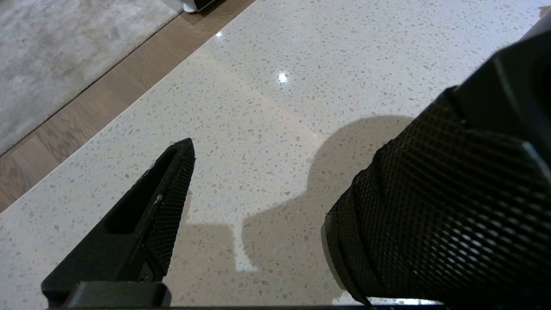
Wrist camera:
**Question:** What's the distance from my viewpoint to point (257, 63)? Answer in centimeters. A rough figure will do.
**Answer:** 26

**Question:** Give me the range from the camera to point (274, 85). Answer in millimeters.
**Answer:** 255

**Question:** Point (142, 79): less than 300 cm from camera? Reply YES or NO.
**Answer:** YES

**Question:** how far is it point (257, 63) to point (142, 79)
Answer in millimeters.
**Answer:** 1353

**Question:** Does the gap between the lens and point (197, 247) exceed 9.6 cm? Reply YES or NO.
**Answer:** YES

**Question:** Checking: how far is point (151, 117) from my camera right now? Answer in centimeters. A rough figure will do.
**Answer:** 26

